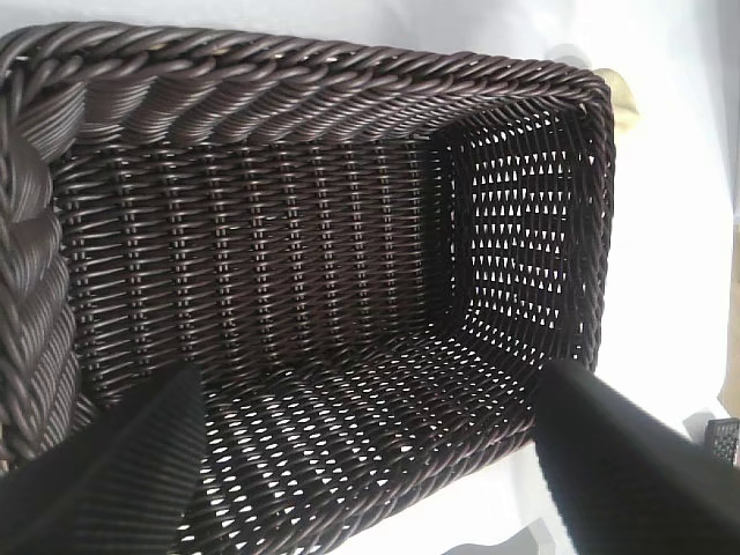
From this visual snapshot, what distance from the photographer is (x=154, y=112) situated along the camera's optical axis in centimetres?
21.7

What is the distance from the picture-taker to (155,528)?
93 mm

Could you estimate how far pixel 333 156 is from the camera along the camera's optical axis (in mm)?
321

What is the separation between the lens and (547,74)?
0.869ft

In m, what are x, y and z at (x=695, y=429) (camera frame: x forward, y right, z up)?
(0.659, 0.348, -0.184)

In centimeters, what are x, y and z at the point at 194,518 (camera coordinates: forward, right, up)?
(21.7, -6.6, -9.3)

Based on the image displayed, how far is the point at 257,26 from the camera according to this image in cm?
29.4

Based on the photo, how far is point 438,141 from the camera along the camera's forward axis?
364 mm

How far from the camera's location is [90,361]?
0.858ft

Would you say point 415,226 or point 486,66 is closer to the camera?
point 486,66

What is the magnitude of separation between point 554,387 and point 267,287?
21.3cm

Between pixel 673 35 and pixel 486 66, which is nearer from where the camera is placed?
pixel 486 66

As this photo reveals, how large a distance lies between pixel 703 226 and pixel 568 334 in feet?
1.19

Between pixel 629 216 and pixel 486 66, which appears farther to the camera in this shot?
pixel 629 216

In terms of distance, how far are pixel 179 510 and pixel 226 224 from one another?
0.657 ft

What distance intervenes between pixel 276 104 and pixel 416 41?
16.2cm

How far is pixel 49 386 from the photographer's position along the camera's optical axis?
188 millimetres

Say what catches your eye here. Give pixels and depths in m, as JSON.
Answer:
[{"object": "basket", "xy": [289, 265], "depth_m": 0.315}, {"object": "pastry", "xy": [622, 98], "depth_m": 0.476}]
